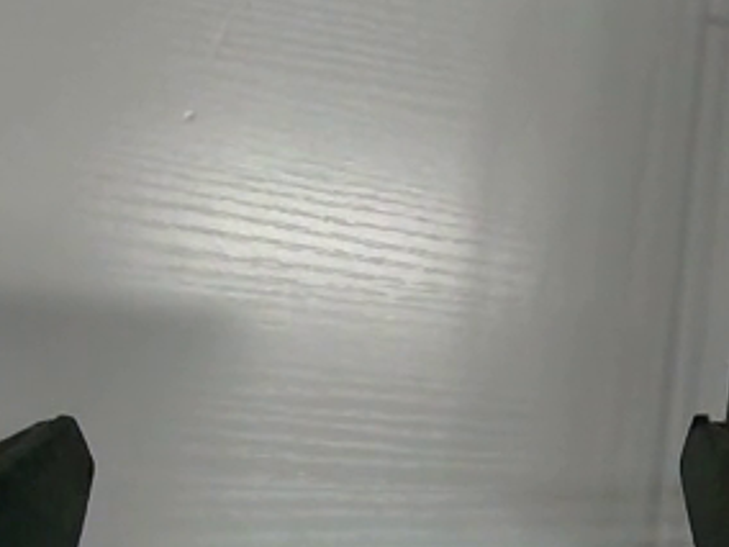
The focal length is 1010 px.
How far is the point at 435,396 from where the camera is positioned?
28.3 centimetres

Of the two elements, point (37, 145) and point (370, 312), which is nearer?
point (37, 145)

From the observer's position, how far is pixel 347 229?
26.8 centimetres

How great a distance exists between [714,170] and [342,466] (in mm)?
149

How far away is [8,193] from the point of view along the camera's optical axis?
0.780 ft

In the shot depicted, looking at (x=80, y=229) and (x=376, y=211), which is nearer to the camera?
(x=80, y=229)

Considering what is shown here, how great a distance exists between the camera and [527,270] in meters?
0.290

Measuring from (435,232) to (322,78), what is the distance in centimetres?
5.1

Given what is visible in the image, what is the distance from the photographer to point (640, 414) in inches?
12.19

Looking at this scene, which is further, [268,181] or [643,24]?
[643,24]

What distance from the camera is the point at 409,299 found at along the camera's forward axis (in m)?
0.275

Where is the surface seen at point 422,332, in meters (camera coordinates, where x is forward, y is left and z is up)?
(0.277, -0.016, -0.016)

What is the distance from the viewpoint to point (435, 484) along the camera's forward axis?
11.25 inches

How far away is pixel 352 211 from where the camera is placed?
0.268 m

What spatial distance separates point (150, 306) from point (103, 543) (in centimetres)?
6.1

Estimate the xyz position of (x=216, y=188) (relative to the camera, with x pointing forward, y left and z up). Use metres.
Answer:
(0.255, 0.036, 0.021)

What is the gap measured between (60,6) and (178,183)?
4.8 centimetres

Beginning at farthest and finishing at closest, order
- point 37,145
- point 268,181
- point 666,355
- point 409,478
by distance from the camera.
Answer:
1. point 666,355
2. point 409,478
3. point 268,181
4. point 37,145

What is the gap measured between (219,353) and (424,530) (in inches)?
3.18

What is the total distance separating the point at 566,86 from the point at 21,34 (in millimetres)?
147

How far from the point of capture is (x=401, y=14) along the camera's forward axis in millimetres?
269

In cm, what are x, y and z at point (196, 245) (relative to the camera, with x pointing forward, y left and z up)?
(25.4, 4.2, 0.7)

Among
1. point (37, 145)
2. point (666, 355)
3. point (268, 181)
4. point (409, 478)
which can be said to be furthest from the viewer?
point (666, 355)
